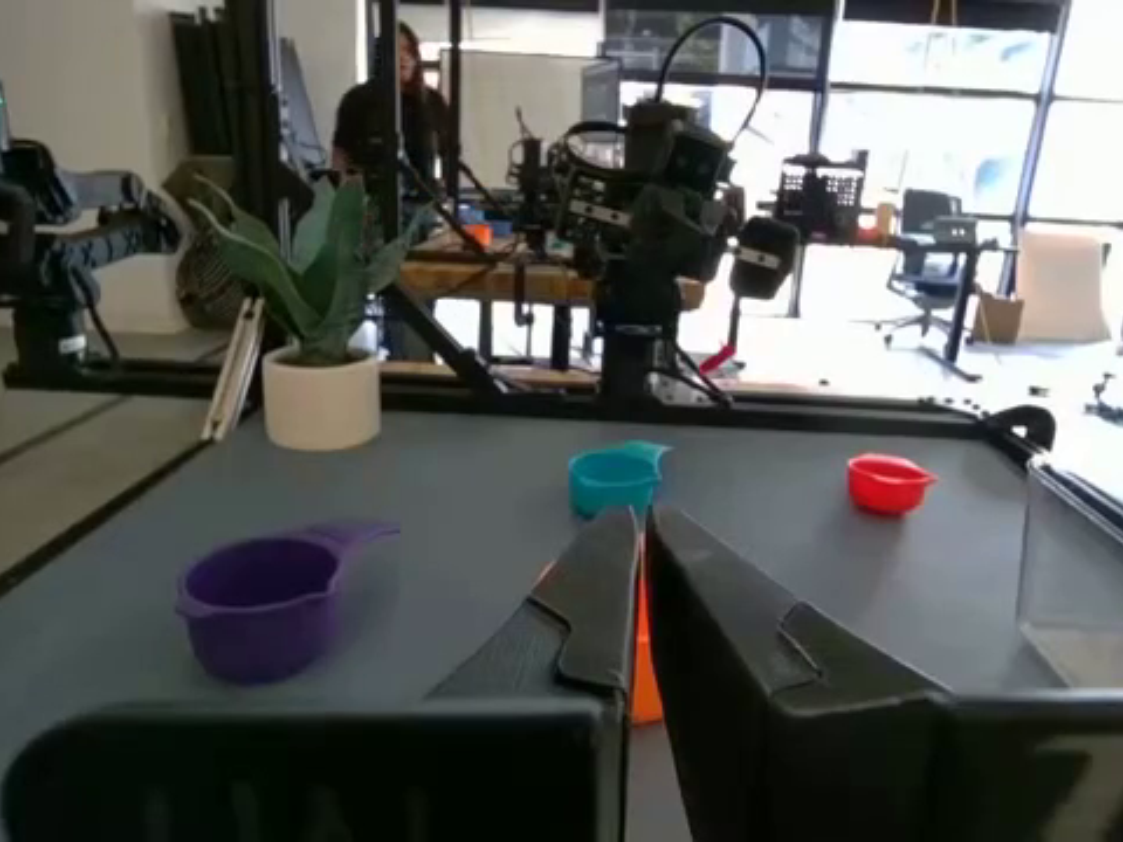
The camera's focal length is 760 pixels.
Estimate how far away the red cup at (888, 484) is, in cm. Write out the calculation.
Real size ≈ 5.5 cm
Edge pixels: (849, 477), (924, 492)
Size in the image = √((924 - 849)² + (492 - 477)²) = 76 px
Depth = focal length × real size / size in the image = 760 × 5.5 / 76 = 55.0 cm
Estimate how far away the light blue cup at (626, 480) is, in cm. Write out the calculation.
Real size ≈ 6.5 cm
Edge pixels: (569, 480), (660, 480)
Size in the image = 660 - 569 = 91 px
Depth = focal length × real size / size in the image = 760 × 6.5 / 91 = 54.3 cm
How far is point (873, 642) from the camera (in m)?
0.410
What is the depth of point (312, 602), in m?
0.359
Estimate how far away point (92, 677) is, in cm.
35.1
